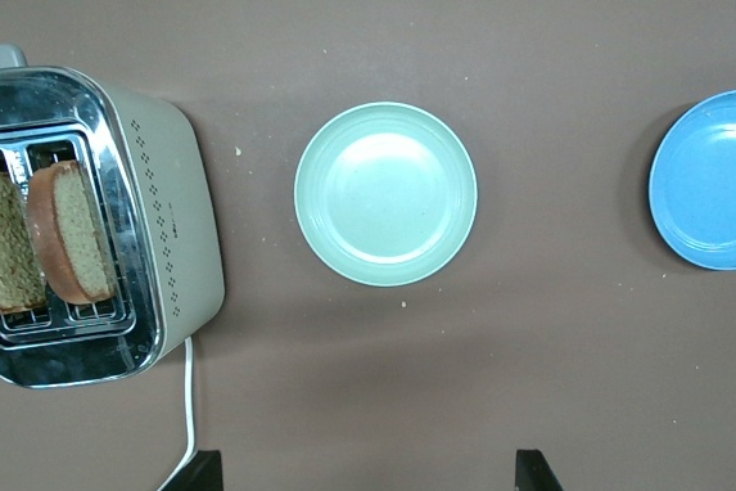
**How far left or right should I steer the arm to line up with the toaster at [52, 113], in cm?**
left by 24.8 centimetres

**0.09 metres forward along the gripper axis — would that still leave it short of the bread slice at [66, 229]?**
yes

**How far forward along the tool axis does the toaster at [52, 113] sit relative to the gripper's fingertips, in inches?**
8.4 inches

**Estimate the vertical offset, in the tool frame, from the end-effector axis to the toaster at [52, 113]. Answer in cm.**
up by 16.1 centimetres

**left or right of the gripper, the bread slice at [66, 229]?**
left

